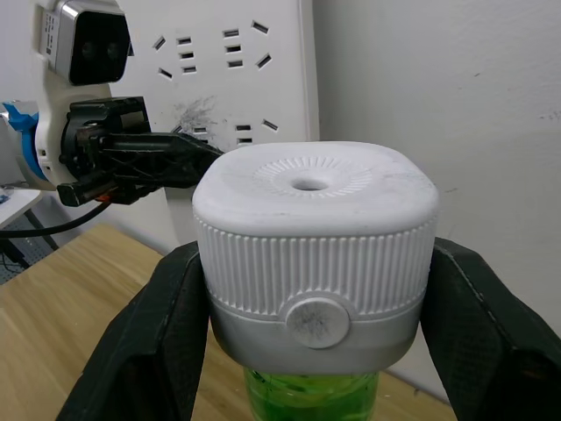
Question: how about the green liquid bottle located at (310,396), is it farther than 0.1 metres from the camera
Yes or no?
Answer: No.

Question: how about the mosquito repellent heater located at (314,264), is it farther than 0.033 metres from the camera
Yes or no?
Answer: Yes.

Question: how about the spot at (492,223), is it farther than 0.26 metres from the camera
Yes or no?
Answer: No.

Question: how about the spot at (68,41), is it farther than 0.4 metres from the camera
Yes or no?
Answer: No.

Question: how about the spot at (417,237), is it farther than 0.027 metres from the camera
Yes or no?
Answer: Yes.

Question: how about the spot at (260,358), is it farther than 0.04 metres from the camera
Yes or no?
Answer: Yes.

